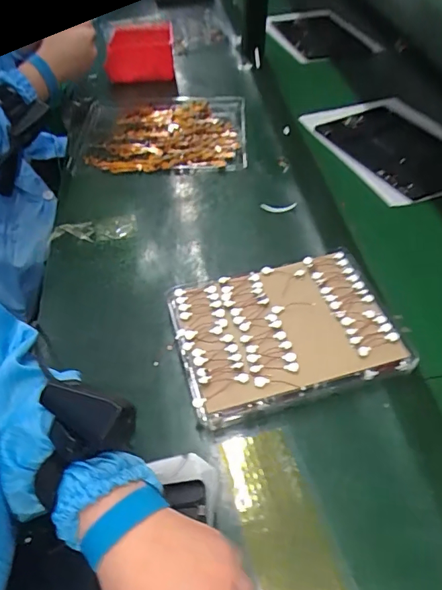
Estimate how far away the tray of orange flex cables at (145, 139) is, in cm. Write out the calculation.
Opposite edges: (69, 136), (245, 134)
Physical size ≈ 30.2 cm
Size in pixels = sqrt((245 - 69)^2 + (136 - 134)^2) = 176 px
Focal length ≈ 470 px
Distance = focal length * physical size / size in pixels = 470 * 30.2 / 176 = 80.6 cm
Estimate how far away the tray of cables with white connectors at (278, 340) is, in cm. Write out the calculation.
Opposite edges: (182, 365), (381, 305)
Physical size ≈ 21.9 cm
Size in pixels = sqrt((381 - 182)^2 + (365 - 305)^2) = 208 px
Distance = focal length * physical size / size in pixels = 470 * 21.9 / 208 = 49.5 cm
